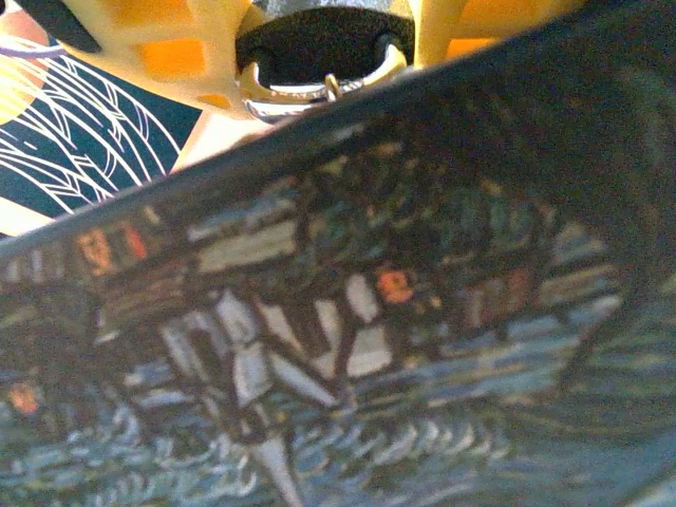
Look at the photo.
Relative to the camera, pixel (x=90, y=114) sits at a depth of 24 inches.
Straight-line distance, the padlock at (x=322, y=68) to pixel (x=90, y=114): 26 inches.
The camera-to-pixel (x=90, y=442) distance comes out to 3 inches.
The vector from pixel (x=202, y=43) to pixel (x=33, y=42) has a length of 27 inches.
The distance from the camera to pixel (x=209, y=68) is 3 inches.
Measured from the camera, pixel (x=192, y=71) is 3 inches away.
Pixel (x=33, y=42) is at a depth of 22 inches.
